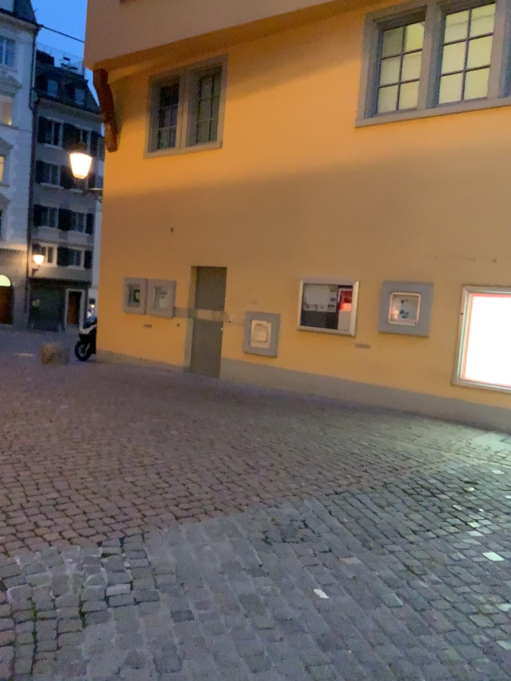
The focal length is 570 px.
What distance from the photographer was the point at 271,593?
2.70 metres

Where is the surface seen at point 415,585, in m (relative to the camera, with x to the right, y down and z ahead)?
(0.81, 1.27, 2.87)

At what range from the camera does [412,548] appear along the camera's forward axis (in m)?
3.33

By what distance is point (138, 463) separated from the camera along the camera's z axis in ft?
15.0

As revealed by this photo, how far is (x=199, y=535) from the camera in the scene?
10.8 ft

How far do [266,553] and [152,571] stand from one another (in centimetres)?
65

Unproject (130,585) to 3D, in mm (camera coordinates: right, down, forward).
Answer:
(-585, 1190, 2684)

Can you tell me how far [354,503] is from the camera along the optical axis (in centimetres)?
404

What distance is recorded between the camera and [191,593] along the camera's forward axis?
265 cm

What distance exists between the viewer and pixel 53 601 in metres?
2.50

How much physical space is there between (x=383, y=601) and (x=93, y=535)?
160 centimetres

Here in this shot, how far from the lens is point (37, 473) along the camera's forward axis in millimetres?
4090

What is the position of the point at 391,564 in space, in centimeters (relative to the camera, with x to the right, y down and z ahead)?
(75, 126, 310)

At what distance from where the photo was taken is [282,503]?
394 centimetres
